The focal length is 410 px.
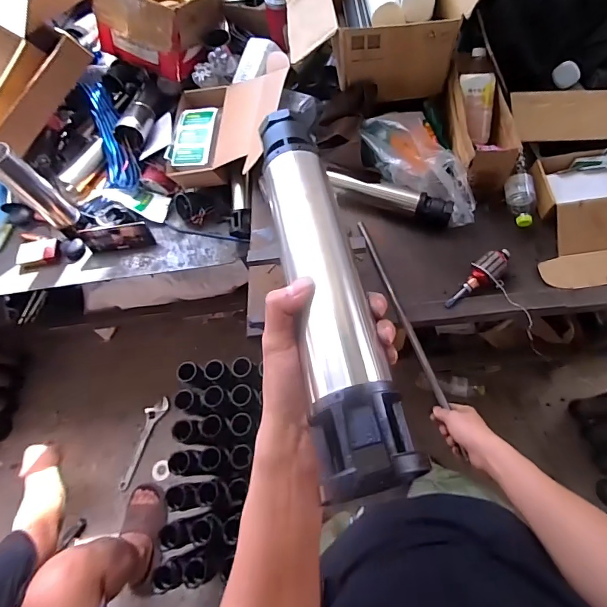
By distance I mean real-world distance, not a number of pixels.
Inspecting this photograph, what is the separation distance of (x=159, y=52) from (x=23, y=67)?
31.2 centimetres

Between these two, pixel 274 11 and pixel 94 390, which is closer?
pixel 274 11

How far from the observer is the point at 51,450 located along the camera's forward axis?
1.346 meters

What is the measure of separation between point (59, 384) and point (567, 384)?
1.817 meters

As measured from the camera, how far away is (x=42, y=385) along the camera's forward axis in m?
1.627

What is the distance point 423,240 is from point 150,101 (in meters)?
0.857

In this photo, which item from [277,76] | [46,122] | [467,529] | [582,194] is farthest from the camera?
[46,122]

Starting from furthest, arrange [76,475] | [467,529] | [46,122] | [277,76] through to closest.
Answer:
1. [76,475]
2. [46,122]
3. [277,76]
4. [467,529]

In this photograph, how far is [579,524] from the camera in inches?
16.70

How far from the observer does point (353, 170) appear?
90.2 centimetres

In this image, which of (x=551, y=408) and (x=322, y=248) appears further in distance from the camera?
(x=551, y=408)

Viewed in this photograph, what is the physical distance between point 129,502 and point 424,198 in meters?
1.313

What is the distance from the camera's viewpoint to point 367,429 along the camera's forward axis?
10.43 inches

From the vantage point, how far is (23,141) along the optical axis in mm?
1056

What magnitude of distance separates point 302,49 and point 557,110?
0.607 meters

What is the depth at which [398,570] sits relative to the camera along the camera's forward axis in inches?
16.86

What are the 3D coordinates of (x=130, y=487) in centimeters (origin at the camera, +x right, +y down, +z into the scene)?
(-53.8, 57.6, 151.9)

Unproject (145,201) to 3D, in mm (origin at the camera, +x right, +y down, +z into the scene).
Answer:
(-410, -285, 1132)

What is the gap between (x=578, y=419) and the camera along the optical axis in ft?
4.463

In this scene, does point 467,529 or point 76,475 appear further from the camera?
point 76,475

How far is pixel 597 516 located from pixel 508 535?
0.094 metres

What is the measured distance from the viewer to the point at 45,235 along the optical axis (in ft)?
3.919

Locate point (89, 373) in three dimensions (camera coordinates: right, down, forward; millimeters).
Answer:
(-752, 231, 1652)
